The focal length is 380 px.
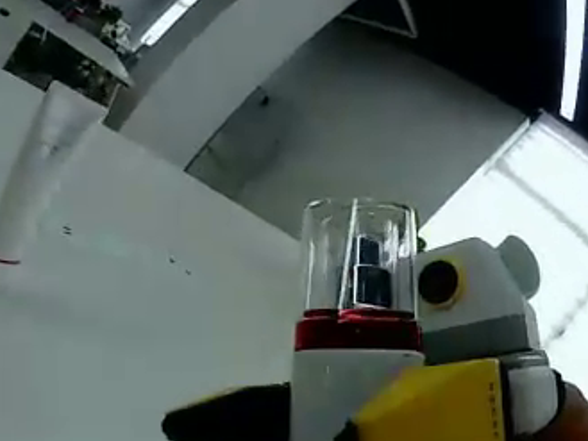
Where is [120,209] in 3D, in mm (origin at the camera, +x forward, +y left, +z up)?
(611, 302, 29)

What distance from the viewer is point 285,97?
11.626ft

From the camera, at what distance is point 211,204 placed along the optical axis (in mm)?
1121

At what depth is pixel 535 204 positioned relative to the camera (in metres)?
2.220

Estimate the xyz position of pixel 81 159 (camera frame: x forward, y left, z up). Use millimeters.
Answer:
(648, 414, 134)

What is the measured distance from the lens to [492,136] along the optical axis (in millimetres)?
2520

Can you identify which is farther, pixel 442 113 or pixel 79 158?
pixel 442 113

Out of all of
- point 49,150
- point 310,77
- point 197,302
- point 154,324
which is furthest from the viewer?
point 310,77

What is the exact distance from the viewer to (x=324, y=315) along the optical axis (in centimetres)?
9.7

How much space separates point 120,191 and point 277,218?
2.418 metres

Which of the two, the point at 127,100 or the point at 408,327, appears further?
the point at 127,100

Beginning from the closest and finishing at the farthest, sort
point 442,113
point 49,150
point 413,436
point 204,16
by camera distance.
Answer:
point 413,436, point 49,150, point 204,16, point 442,113

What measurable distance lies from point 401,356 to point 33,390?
0.923ft

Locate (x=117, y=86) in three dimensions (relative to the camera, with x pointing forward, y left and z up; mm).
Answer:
(2245, 1200, 940)

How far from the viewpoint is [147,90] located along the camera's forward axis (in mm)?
2421

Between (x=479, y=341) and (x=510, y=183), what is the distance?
264.2 centimetres

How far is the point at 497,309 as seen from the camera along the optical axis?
0.162m

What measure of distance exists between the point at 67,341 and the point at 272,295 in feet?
1.876

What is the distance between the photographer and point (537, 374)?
0.094 meters

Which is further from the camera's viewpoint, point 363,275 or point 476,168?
point 476,168

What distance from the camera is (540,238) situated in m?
2.125

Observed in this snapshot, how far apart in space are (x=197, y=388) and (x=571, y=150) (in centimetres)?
289.3

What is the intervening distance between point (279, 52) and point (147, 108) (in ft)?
3.477
